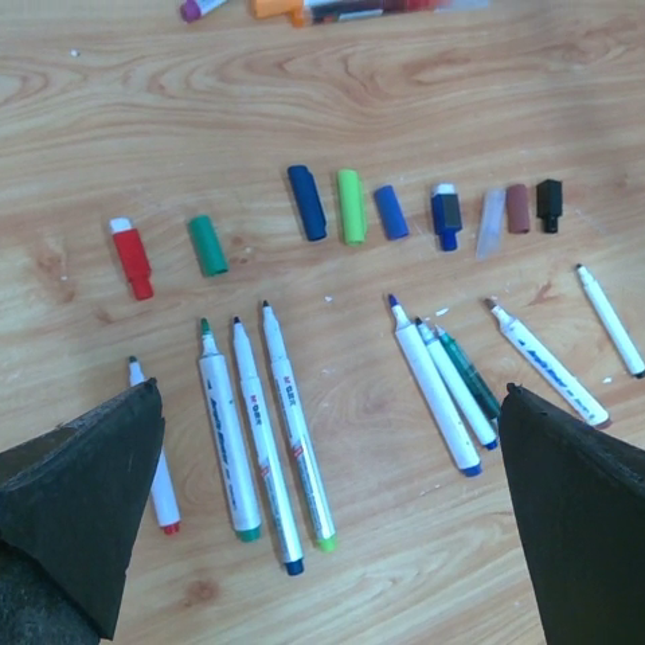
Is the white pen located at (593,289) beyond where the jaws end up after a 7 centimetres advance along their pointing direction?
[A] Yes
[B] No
A
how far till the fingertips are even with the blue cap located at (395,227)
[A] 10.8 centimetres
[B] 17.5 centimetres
B
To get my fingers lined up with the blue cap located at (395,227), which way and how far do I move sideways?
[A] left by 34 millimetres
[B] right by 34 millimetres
B
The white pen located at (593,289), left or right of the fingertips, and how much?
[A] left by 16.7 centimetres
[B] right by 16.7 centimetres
B
